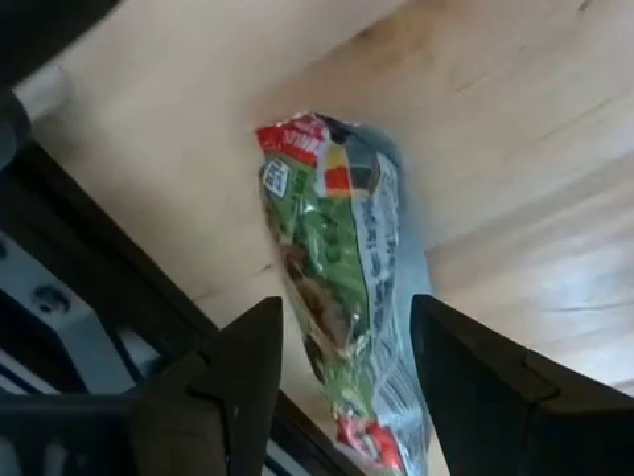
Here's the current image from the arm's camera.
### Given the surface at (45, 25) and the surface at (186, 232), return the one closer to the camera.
The surface at (45, 25)

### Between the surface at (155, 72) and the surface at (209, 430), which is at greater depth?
The surface at (155, 72)

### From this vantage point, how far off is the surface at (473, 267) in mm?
Around 127 millimetres

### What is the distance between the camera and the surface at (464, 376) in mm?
Around 76 millimetres

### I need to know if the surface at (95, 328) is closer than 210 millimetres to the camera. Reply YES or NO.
YES

